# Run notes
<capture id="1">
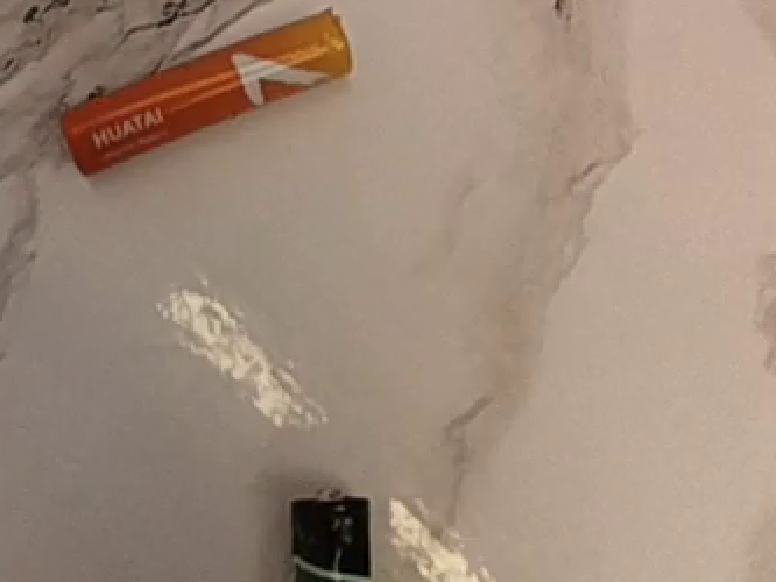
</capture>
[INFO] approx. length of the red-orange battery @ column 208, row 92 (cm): 4.3
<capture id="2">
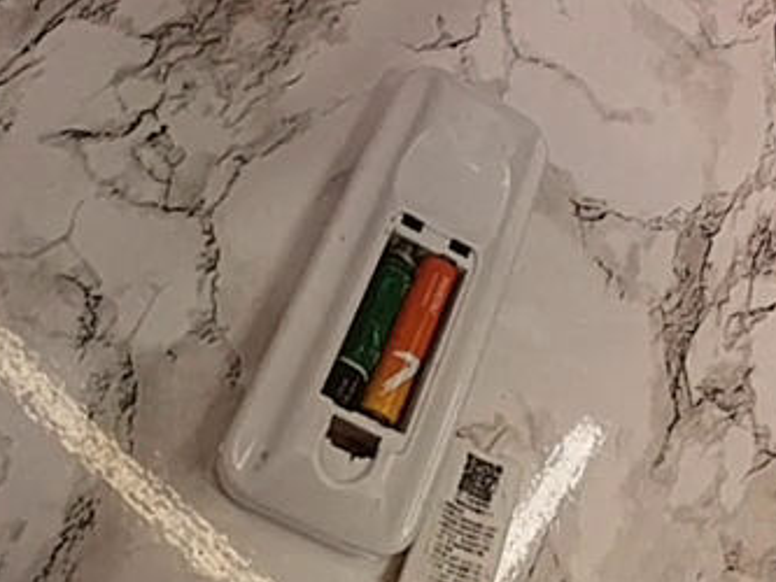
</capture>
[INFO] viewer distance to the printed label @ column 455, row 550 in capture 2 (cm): 19.0
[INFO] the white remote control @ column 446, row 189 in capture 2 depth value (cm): 19.8
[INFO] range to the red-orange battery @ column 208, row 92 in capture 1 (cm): 10.8
